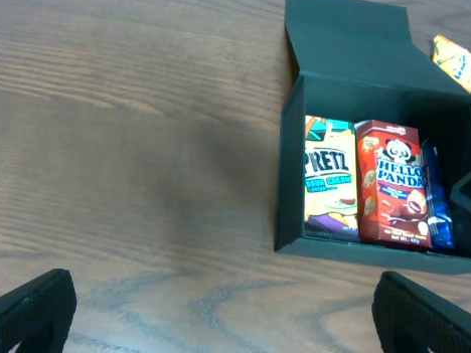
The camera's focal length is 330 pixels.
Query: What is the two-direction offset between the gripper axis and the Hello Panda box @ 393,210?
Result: 17.5 cm right / 10.9 cm down
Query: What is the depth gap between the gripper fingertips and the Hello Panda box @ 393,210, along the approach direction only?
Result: 21.1 cm
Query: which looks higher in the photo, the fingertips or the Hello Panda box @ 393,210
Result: the Hello Panda box @ 393,210
